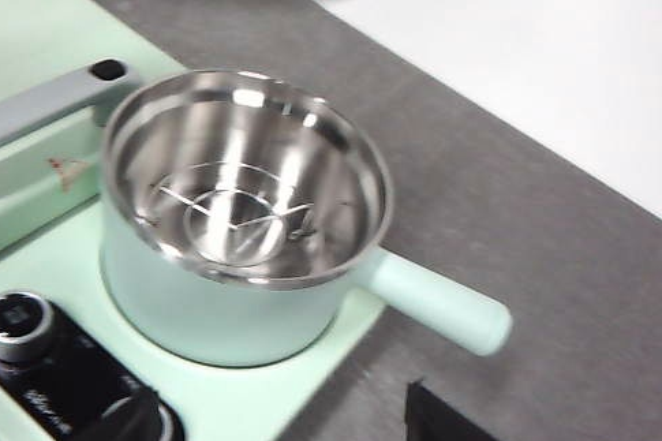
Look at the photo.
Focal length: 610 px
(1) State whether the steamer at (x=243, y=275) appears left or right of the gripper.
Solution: From what I can see, left.
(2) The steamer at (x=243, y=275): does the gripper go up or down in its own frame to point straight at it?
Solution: Move the gripper down.
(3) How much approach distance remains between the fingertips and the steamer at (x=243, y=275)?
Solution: Estimated 15.7 cm.
